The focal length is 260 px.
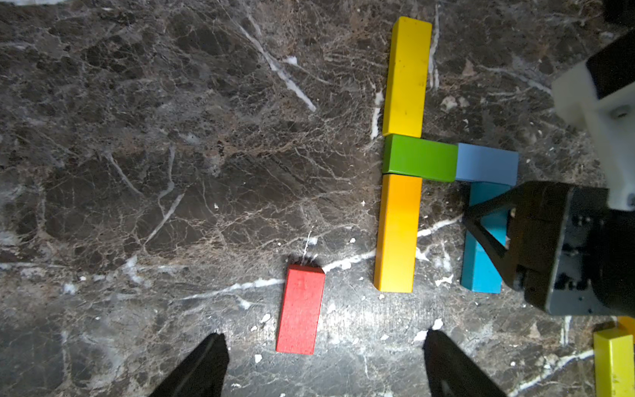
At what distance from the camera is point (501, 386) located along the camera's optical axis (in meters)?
0.244

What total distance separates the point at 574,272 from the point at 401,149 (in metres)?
0.126

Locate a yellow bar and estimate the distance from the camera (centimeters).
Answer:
[408,77], 21.0 centimeters

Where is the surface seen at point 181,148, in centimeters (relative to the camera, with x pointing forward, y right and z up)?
(20.0, -10.4, 3.6)

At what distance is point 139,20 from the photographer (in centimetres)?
19.5

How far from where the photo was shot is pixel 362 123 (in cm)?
22.1

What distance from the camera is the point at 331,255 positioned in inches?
8.61

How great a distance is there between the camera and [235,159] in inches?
8.11

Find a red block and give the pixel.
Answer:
(301,309)

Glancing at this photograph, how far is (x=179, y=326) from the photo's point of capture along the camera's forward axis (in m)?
0.202

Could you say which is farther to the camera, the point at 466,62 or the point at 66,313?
the point at 466,62

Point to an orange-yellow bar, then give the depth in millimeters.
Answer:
(398, 231), 211 millimeters

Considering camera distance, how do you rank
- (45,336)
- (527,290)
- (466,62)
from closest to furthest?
1. (527,290)
2. (45,336)
3. (466,62)

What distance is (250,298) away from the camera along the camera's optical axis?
0.210 m

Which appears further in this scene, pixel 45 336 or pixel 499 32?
pixel 499 32

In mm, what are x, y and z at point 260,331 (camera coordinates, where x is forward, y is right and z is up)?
(211, -47, -101)

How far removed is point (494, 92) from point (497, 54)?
34mm

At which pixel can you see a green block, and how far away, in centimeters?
(417, 159), 21.2 centimeters

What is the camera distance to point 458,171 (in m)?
0.218

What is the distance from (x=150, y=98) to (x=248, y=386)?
0.740 feet

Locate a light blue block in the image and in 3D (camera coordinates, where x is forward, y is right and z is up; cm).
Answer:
[485, 163], at (22.1, 14.6, 2.8)

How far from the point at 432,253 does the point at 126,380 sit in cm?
26.3
